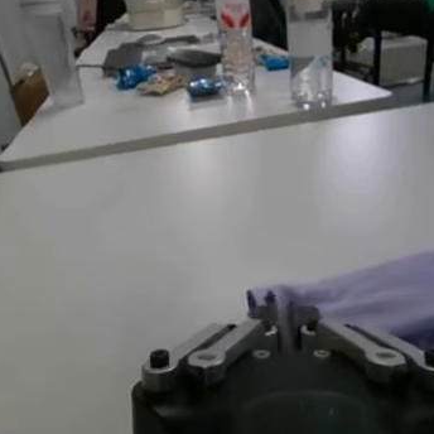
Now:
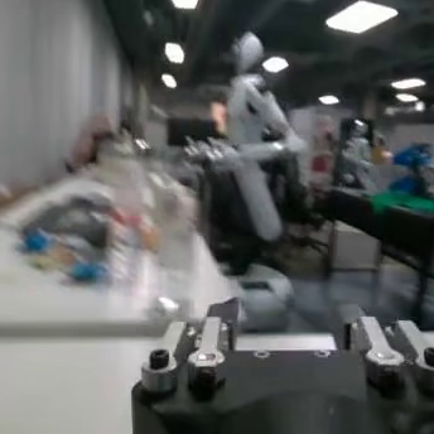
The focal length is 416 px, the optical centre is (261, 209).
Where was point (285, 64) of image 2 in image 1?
out of view
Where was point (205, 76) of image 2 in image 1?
out of view
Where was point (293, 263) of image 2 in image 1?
hidden
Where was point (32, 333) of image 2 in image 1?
[197, 141]
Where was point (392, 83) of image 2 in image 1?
out of view
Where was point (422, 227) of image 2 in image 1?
out of view
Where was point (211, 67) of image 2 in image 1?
out of view
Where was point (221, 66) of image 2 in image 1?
out of view
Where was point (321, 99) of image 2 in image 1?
out of view
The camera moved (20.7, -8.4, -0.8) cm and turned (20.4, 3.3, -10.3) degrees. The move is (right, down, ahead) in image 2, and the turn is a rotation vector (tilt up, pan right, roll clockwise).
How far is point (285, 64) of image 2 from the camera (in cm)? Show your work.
Match in image 1: out of view, so can't triangulate
Depth ≈ 600.1 cm
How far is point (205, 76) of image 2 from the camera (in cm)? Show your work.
Match in image 1: out of view, so can't triangulate
Depth ≈ 605.6 cm
